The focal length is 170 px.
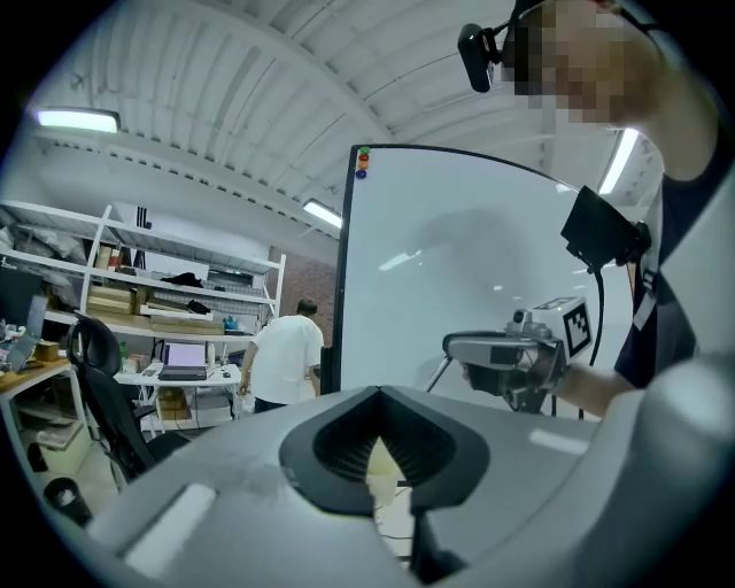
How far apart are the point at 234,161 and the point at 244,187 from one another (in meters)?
0.33

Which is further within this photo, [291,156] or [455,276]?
[291,156]

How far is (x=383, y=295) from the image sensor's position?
0.35 meters

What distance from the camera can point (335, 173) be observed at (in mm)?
1679

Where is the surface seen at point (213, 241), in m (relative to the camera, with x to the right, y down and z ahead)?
(-3.315, -1.165, 2.783)

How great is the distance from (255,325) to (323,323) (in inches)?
79.21

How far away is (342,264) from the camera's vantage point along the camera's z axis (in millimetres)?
362

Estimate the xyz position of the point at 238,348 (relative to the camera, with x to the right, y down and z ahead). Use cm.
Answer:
(-157.6, 60.2, 170.9)

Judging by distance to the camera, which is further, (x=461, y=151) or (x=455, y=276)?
(x=461, y=151)

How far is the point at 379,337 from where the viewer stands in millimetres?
336

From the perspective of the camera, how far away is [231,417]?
1.21 meters

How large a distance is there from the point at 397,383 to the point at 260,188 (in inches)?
98.31

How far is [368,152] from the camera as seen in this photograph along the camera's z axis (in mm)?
408

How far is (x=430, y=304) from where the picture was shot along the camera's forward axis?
1.115ft

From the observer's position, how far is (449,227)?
36.2cm

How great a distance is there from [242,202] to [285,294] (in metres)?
3.19

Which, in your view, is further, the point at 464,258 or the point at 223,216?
the point at 223,216

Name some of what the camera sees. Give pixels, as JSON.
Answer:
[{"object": "cream holder", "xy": [380, 464]}]
